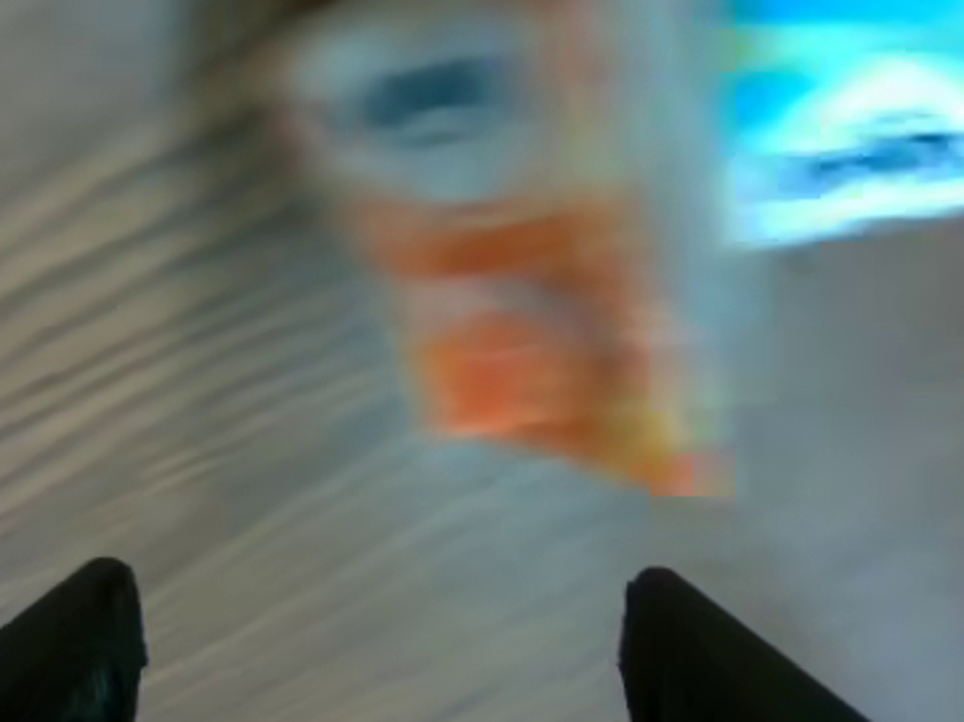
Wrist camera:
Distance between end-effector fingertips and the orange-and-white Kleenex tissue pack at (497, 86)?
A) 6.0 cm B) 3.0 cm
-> A) 6.0 cm
